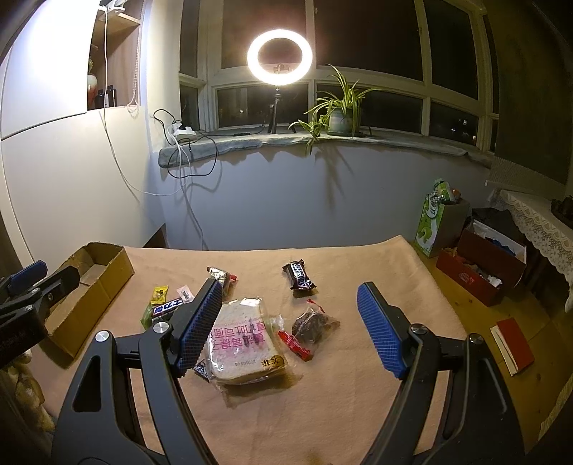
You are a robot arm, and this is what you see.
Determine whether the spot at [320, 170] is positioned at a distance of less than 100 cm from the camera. yes
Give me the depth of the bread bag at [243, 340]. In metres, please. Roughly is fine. 0.22 m
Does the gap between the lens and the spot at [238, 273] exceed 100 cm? no
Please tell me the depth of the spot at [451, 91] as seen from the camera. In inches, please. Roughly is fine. 44 in
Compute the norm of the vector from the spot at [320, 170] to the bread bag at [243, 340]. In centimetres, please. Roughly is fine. 65 cm
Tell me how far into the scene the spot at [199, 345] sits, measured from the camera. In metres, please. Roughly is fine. 0.08 m
